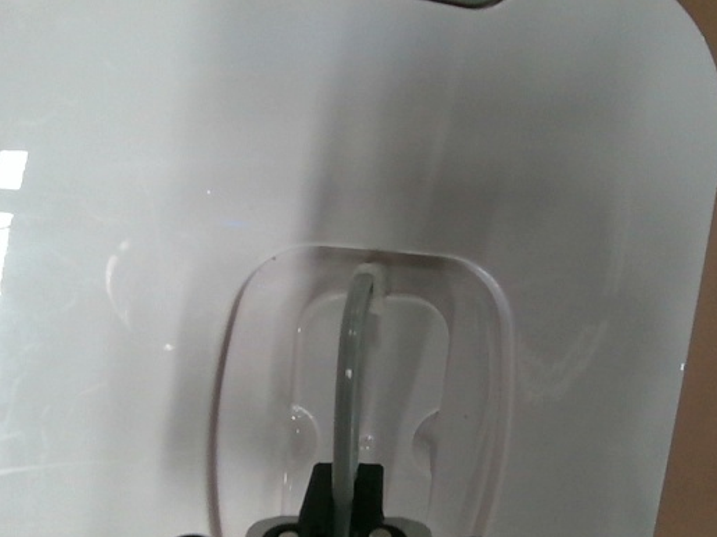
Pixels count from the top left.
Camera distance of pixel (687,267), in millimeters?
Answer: about 218 mm
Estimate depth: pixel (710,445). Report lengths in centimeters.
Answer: about 36.4 cm
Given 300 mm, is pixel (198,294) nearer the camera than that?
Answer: yes
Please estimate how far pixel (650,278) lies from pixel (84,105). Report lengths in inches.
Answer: about 8.8 in
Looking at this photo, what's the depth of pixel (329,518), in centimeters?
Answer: about 13.3 cm
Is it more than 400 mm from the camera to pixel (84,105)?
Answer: no
